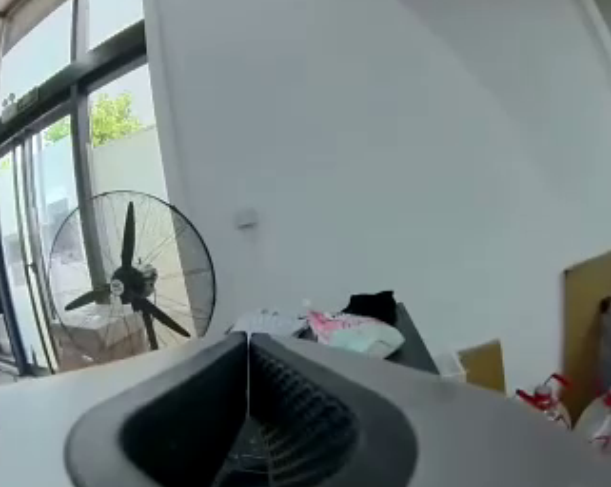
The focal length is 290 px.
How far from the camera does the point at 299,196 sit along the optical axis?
1.59 meters

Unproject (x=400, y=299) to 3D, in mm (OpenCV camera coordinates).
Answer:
(530, 315, 1618)

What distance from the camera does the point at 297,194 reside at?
1590mm

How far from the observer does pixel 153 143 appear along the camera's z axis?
2091 mm

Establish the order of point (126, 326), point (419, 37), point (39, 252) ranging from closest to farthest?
point (419, 37) → point (126, 326) → point (39, 252)

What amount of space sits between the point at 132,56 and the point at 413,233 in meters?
2.72

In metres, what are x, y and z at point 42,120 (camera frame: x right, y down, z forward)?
(-2.991, -1.354, 2.250)

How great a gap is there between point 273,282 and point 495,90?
1.66m

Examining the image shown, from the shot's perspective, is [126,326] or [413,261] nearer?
[413,261]

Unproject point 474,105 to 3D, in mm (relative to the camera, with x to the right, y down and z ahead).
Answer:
(947, -705, 1386)

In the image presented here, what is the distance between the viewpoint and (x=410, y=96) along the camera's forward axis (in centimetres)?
142.5

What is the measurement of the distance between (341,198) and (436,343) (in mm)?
992

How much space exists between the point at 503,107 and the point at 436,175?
55.3 cm

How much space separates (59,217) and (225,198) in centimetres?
222.0

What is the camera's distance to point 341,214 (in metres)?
1.58

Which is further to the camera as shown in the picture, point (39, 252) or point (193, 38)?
point (39, 252)

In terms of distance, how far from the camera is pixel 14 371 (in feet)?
8.93

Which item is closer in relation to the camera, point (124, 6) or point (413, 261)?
point (413, 261)

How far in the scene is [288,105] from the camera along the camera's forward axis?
4.964 ft

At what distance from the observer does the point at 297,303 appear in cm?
169.3

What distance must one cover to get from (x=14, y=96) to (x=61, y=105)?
1.12 metres

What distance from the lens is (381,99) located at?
1.45m

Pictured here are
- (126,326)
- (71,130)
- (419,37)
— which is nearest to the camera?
(419,37)
